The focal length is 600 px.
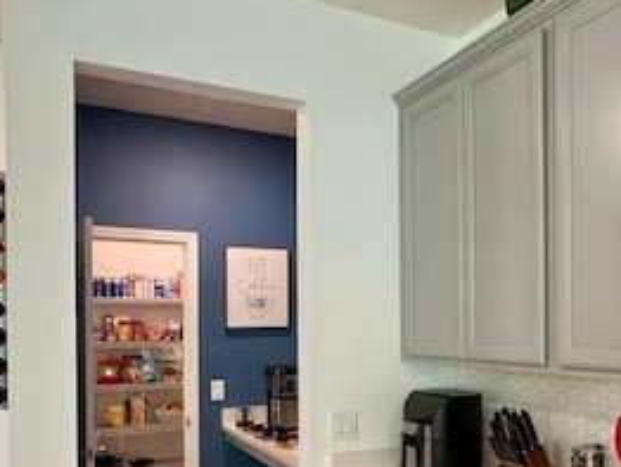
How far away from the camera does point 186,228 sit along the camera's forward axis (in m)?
3.91

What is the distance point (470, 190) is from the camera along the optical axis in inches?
84.5

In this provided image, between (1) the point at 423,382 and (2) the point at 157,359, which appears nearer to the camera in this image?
(1) the point at 423,382

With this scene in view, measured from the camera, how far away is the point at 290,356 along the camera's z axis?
160 inches

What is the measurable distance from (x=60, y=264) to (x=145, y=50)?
2.58 ft

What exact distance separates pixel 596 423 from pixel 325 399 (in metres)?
1.01

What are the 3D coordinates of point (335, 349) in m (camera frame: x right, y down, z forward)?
(0.11, 0.48, 2.39)

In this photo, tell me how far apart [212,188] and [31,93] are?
1.95m

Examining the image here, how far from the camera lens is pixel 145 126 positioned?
3.91 metres

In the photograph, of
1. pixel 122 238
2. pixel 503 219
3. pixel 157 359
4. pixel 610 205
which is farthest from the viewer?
pixel 157 359

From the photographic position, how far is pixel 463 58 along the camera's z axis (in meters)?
2.21

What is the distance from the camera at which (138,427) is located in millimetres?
5066

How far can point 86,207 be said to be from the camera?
3.71 metres

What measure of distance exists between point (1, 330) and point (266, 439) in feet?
4.78

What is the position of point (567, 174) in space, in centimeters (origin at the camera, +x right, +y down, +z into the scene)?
(75, -16, 174)

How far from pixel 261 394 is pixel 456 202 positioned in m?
2.27

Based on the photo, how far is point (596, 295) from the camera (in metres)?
1.59

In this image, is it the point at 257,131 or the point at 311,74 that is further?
the point at 257,131

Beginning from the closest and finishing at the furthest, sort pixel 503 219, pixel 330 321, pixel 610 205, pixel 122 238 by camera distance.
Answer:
pixel 610 205
pixel 503 219
pixel 330 321
pixel 122 238

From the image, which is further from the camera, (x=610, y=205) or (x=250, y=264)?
(x=250, y=264)

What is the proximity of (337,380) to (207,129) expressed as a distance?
86.5 inches

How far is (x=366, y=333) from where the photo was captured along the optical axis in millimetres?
2456

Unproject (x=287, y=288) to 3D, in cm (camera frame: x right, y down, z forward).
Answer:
(-13, 40, 408)
